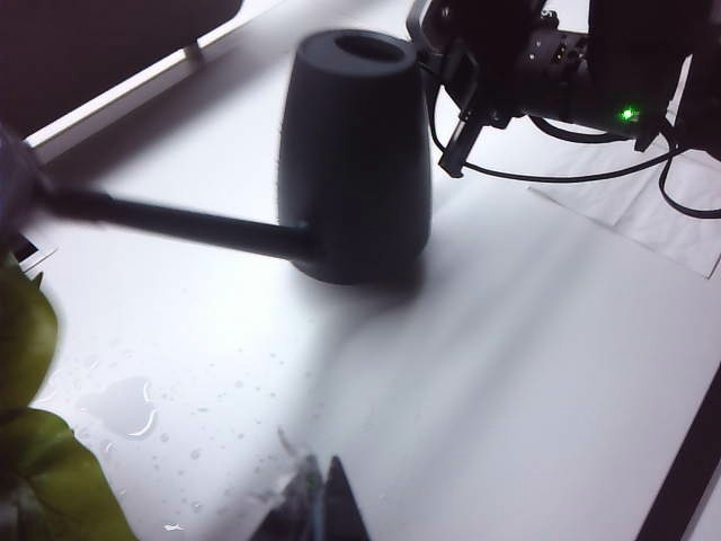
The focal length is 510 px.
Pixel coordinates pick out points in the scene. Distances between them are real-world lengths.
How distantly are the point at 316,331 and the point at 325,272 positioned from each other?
0.177ft

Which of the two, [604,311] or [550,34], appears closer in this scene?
[550,34]

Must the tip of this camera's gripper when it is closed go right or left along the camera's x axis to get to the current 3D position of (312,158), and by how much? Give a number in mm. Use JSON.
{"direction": "left", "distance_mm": 34}

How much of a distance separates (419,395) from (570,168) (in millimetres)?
310

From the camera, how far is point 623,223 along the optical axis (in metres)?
0.51

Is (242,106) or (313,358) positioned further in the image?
(242,106)

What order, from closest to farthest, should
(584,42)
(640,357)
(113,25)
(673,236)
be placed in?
(584,42) → (640,357) → (673,236) → (113,25)

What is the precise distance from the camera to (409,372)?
1.396 feet

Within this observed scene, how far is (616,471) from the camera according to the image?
37.5cm

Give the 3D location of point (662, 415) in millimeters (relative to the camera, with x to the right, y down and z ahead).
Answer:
(227, 111, 398)

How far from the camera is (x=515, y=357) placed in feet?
1.41

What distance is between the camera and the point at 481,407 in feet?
1.33

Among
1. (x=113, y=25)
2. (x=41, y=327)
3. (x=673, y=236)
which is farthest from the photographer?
(x=113, y=25)

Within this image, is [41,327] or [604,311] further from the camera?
[604,311]

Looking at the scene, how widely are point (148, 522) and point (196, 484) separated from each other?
1.55 inches

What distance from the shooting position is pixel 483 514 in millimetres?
362

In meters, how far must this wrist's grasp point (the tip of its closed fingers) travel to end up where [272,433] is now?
0.33

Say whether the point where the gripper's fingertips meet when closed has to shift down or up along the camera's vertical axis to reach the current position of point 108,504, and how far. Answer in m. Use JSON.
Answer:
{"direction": "down", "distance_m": 0.046}

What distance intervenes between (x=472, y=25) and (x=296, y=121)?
0.457 feet

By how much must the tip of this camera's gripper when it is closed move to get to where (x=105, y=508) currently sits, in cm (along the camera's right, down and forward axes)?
(-8.5, 4.7, 8.9)

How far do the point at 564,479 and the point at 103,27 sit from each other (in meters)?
0.64

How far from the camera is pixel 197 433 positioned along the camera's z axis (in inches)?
15.84

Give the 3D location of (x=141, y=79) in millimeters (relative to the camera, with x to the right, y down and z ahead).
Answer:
(-301, -253, 676)

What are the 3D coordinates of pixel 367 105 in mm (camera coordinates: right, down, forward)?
(-2, -117, 361)

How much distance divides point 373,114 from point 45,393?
1.151 ft

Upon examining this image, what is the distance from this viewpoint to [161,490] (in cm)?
37.9

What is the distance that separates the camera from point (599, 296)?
461 millimetres
